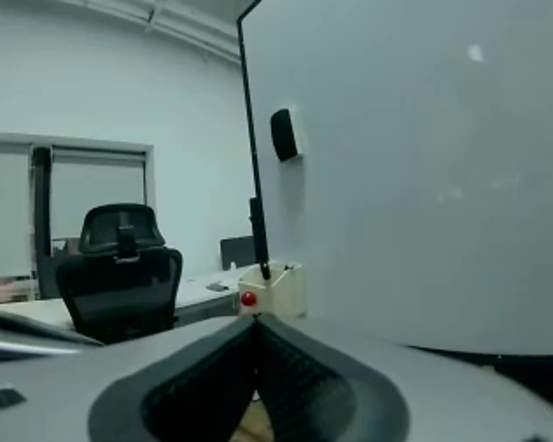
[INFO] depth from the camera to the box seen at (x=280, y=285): 0.529 m
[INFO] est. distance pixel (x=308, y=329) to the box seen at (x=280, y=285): 0.433 m
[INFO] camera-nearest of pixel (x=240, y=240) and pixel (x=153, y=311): pixel (x=153, y=311)
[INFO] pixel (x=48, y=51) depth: 1.257 m
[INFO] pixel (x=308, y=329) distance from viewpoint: 0.105 m
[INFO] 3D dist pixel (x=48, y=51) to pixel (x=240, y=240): 2.114 m
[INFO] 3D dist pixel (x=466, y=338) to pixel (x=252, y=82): 0.721 m
